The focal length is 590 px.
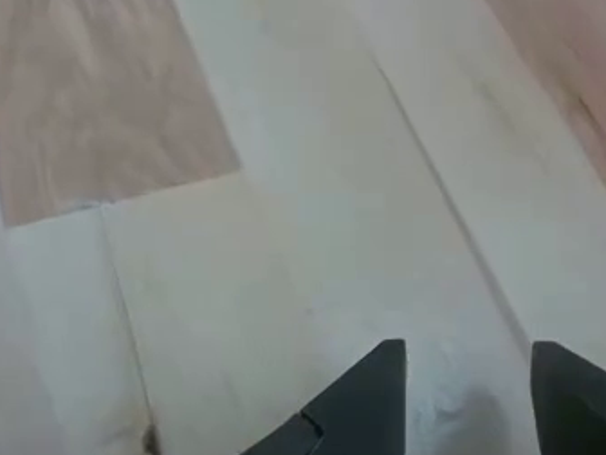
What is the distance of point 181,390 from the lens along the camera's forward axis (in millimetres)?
111

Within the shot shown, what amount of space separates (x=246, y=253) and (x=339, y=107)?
0.046 m

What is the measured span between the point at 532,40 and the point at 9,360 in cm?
15.2

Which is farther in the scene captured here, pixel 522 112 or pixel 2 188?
pixel 522 112

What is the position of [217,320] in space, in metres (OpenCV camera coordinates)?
(-0.016, 0.018, 0.118)

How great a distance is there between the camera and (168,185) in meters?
0.131

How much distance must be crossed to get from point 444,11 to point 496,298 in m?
0.089

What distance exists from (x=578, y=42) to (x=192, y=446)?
0.504ft

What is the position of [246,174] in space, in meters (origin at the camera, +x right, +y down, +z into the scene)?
(-0.012, -0.011, 0.134)

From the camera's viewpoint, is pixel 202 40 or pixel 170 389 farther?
pixel 202 40

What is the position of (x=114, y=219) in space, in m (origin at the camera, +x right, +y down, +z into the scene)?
(-0.037, -0.001, 0.126)

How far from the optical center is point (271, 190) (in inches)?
5.24

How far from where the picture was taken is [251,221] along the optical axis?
12.9cm

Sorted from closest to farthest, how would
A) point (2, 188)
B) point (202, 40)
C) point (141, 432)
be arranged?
point (141, 432) < point (2, 188) < point (202, 40)

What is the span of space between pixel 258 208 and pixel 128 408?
0.047m

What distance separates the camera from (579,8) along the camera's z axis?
0.177 meters

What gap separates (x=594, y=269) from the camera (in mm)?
131

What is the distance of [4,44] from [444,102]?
0.333ft

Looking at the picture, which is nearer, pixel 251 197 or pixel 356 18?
pixel 251 197

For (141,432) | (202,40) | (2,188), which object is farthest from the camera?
(202,40)

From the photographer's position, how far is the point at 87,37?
14.8 centimetres

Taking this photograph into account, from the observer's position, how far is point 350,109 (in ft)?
0.481

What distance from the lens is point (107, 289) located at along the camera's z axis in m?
0.119
